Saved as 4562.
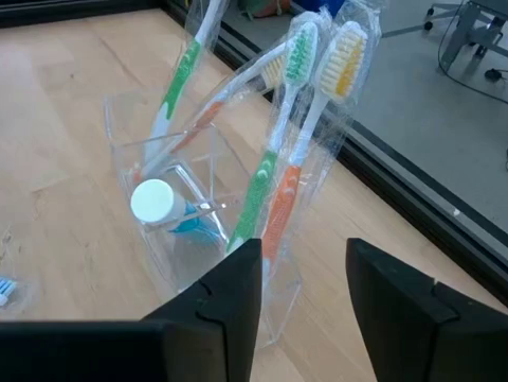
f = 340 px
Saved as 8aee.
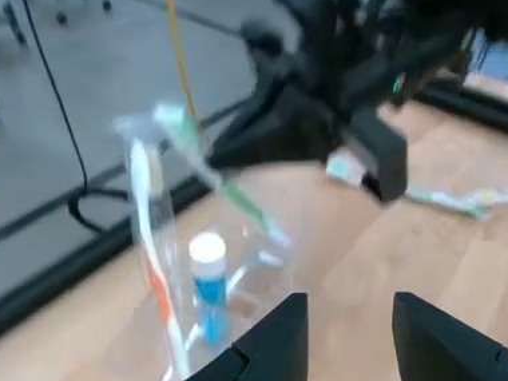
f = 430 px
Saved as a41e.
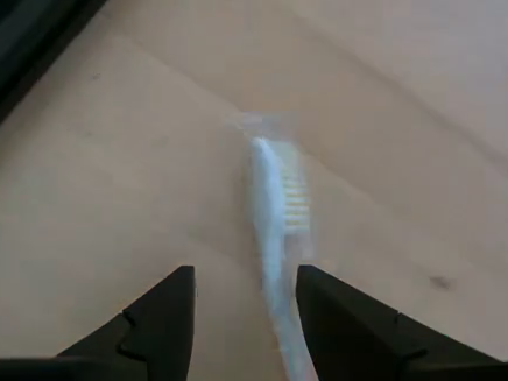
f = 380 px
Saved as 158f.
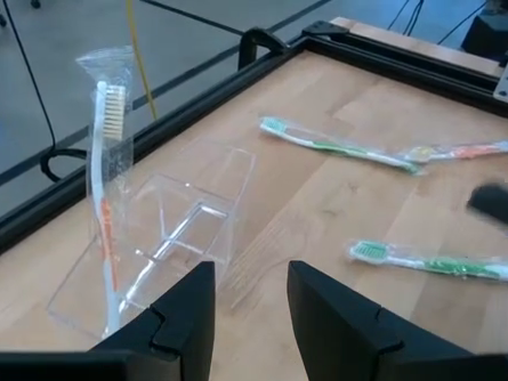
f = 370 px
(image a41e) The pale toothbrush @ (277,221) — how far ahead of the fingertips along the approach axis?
12 mm
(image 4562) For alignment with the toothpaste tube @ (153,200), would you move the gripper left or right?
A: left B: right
A
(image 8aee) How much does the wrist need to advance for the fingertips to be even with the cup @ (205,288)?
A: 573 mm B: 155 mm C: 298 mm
B
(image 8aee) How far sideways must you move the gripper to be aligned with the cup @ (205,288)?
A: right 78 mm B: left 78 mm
B
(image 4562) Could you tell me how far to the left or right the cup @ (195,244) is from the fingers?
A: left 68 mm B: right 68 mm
A
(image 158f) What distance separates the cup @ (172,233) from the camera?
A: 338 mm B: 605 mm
A
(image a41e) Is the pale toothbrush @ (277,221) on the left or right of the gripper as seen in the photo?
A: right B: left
A
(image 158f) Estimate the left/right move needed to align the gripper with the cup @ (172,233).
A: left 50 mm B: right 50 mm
A
